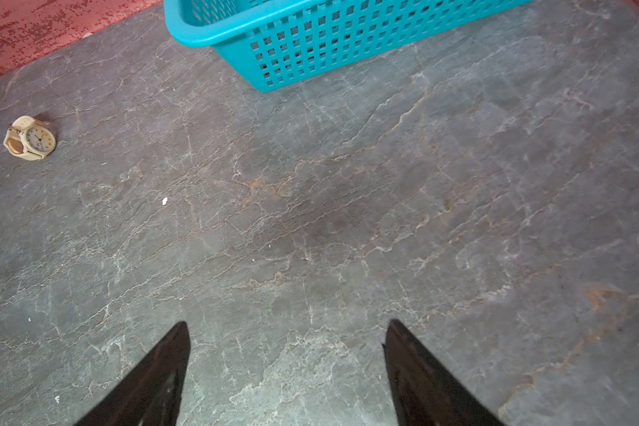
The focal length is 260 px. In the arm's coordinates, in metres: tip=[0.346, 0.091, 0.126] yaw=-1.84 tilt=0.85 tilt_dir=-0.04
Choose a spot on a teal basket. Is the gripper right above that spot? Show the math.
Teal basket: at (289, 25)
Spot straight below the gripper: (318, 313)
Error right in the image: about -0.001 m
Error up in the image: about 0.183 m
Image right, in the arm's axes = (cos(yaw), sin(yaw)) = (cos(-1.84), sin(-1.84)) = (-0.266, -0.964)
Image up, in the arm's axes = (-sin(yaw), cos(yaw)) = (0.964, -0.266)
Move = error right * image right + error up * image up = -0.001 * (-0.266, -0.964) + 0.183 * (0.964, -0.266) = (0.177, -0.048) m
Target = tip + move = (0.346, 0.091) + (0.177, -0.048) = (0.523, 0.043) m
Distance to move = sqrt(0.177^2 + (-0.048)^2) = 0.183 m
Lined up (within 0.02 m)? 0.183 >= 0.02, so no
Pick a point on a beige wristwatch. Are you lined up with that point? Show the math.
Beige wristwatch: at (28, 142)
Spot straight below the gripper: (318, 313)
Error right in the image: about -0.316 m
Error up in the image: about 0.167 m
Image right, in the arm's axes = (cos(yaw), sin(yaw)) = (cos(-1.84), sin(-1.84)) = (-0.266, -0.964)
Image up, in the arm's axes = (-sin(yaw), cos(yaw)) = (0.964, -0.266)
Move = error right * image right + error up * image up = -0.316 * (-0.266, -0.964) + 0.167 * (0.964, -0.266) = (0.245, 0.260) m
Target = tip + move = (0.346, 0.091) + (0.245, 0.260) = (0.591, 0.351) m
Distance to move = sqrt(0.245^2 + 0.260^2) = 0.357 m
Lined up (within 0.02 m)? 0.357 >= 0.02, so no
